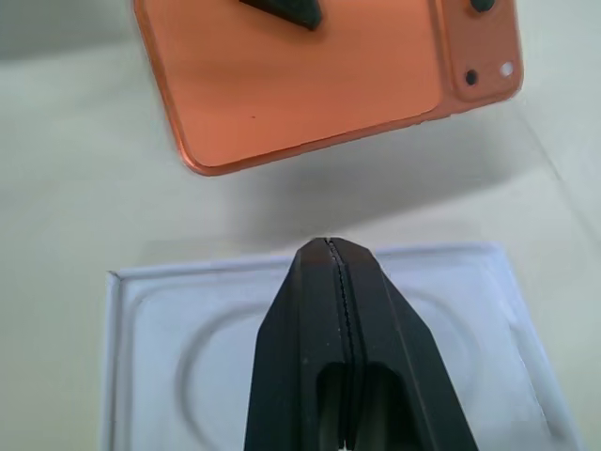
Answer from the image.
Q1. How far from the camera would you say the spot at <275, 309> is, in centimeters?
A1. about 7.2 centimeters

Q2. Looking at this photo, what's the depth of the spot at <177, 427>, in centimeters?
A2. about 14.2 centimeters

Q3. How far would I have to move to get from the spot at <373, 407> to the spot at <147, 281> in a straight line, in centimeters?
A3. about 13.2 centimeters

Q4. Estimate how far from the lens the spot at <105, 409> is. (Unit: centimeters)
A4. about 14.1 centimeters

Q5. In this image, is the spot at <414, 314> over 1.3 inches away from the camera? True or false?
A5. true

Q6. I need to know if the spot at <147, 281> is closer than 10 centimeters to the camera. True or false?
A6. false

